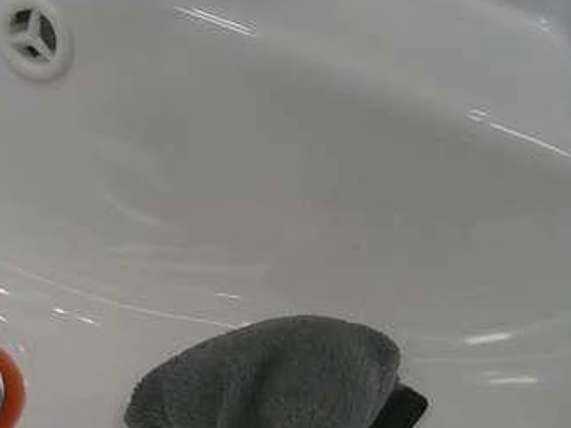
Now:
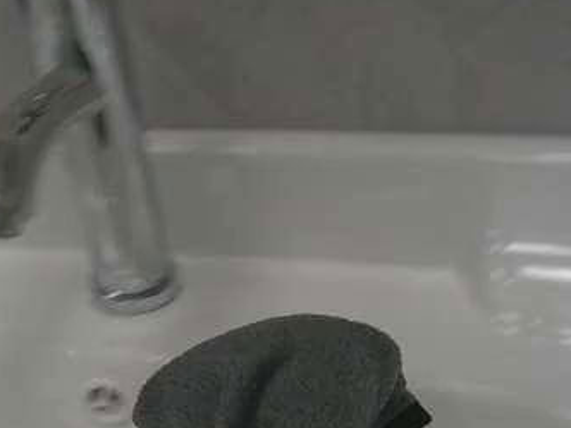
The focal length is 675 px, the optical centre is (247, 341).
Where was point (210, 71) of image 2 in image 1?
out of view
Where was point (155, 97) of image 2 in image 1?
out of view
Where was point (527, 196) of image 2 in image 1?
out of view
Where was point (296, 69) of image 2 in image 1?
out of view
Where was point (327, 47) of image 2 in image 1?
out of view
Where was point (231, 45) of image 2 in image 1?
out of view
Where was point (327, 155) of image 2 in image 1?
out of view
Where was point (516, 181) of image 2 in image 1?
out of view
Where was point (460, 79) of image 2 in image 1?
out of view
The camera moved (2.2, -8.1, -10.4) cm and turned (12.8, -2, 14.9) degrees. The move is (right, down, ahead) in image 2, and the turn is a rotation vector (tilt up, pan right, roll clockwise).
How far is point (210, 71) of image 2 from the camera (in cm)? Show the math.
In image 1: out of view, so can't triangulate
Depth by eye ≈ 35.3 cm
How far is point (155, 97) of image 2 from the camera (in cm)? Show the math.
In image 1: out of view, so can't triangulate
Depth by eye ≈ 36.8 cm
